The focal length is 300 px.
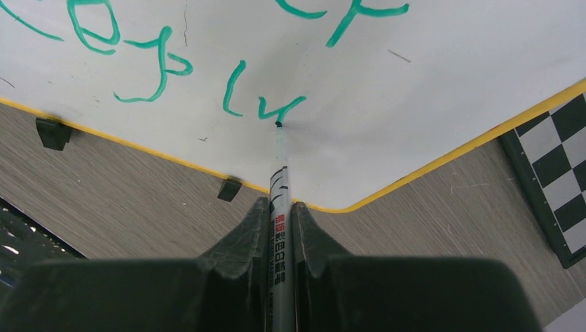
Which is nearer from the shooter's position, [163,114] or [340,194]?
[163,114]

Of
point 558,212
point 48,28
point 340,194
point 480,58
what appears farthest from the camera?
point 558,212

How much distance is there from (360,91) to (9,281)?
358 millimetres

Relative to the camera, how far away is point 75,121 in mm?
220

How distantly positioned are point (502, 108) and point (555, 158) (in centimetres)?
25.2

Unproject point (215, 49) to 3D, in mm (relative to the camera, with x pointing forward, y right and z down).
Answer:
(139, -36, -53)

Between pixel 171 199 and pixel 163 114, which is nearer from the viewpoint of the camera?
pixel 163 114

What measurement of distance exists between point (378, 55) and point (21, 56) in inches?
7.74

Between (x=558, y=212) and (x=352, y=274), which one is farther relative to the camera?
(x=558, y=212)

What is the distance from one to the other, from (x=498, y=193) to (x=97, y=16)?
0.396 metres

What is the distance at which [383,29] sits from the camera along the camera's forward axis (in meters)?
0.115

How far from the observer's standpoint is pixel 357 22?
0.114 meters

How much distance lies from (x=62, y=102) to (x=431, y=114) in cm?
23.0

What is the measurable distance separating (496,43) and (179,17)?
12.4cm

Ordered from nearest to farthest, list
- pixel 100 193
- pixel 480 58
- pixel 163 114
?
pixel 480 58 → pixel 163 114 → pixel 100 193

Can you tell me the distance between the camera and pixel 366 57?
0.127 m

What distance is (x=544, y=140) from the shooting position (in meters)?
0.306

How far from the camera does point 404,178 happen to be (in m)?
0.206

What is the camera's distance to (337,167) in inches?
8.27

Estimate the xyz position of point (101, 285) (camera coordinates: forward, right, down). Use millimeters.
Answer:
(32, -21, 13)

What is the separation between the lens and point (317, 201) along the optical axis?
268mm

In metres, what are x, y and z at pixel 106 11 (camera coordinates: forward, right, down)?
(0.132, -0.082, -0.068)

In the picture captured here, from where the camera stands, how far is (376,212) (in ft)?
1.067
